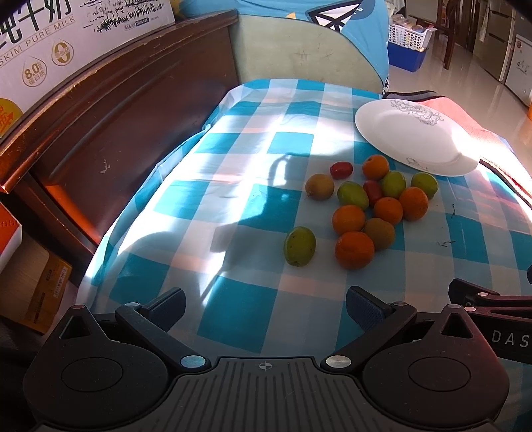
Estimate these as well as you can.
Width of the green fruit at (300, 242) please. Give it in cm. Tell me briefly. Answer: The green fruit at (300, 242): about 2.8cm.
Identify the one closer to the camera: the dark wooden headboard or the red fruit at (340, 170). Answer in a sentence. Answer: The dark wooden headboard is the nearer one.
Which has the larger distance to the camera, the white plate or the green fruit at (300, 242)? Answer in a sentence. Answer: The white plate is the more distant one.
